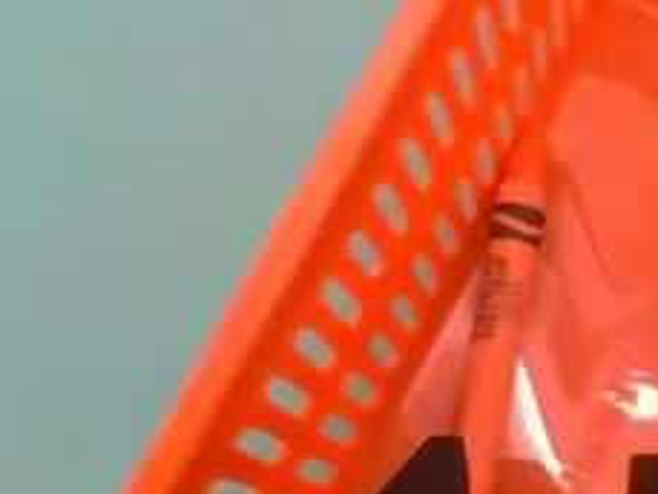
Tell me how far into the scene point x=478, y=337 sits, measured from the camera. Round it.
Roughly 0.15 m.
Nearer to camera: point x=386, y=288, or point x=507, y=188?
Point x=386, y=288.
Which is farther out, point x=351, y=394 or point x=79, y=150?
Point x=79, y=150.
